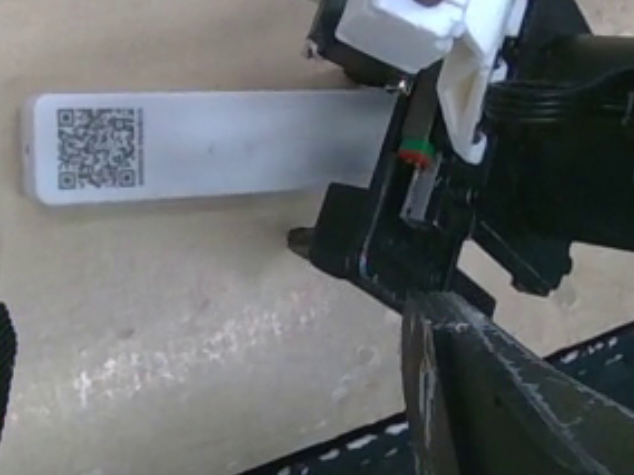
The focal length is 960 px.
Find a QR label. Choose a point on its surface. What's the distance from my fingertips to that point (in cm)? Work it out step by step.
Where the fingertips would meet: at (219, 306), depth ~ 14.8 cm
QR label: at (101, 130), depth ~ 30.4 cm
Forward = object depth - fingertip depth = 30.4 - 14.8 = 15.6 cm
Right of the fingertips ~ -4.6 cm
Down from the fingertips ~ -3.0 cm
Straight-line distance = sqrt(forward**2 + right**2 + down**2) = sqrt(15.6**2 + (-4.6)**2 + (-3.0)**2) = 16.5 cm
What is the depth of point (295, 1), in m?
0.360
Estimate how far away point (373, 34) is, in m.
0.192
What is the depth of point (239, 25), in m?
0.350
